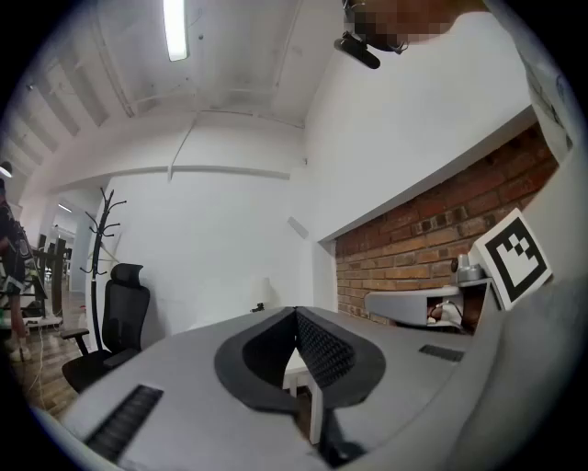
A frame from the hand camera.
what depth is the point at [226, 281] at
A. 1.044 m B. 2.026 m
A.

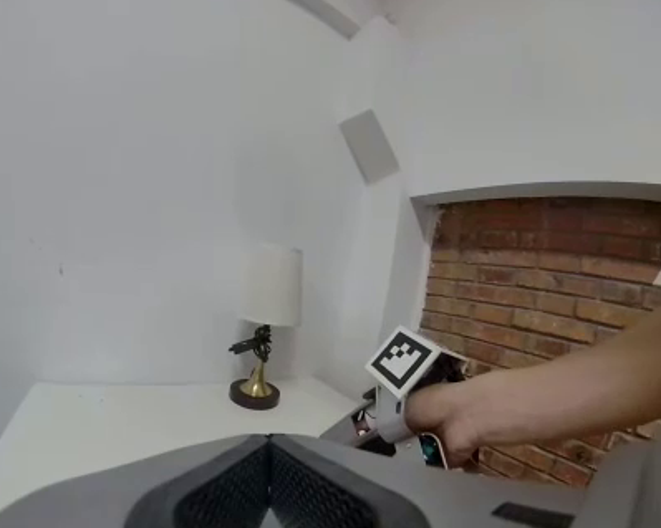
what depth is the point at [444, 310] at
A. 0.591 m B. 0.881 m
B.

